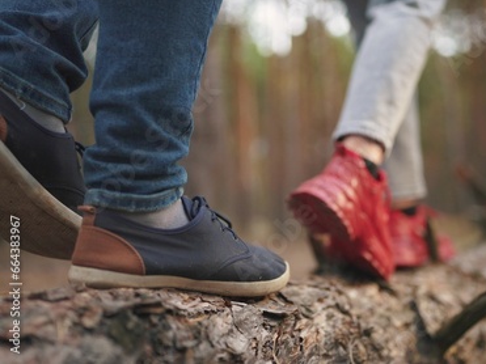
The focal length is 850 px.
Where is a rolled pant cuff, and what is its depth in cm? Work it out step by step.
Location: (131, 200)
Endpoints: (84, 200), (181, 195)
Apparent span = sqrt((181 - 84)^2 + (200 - 195)^2) = 97 px
True span: about 12.7 cm
Depth = focal length * true span / apparent span = 850 * 12.7 / 97 = 111.3 cm
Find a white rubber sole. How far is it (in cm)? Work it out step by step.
Location: (176, 282)
Endpoints: (68, 276), (283, 287)
Apparent span = sqrt((283 - 68)^2 + (287 - 276)^2) = 215 px
True span: about 28.7 cm
Depth = focal length * true span / apparent span = 850 * 28.7 / 215 = 113.5 cm
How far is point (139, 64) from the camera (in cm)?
106.9
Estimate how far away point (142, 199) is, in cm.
110.7
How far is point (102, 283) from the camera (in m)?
1.112
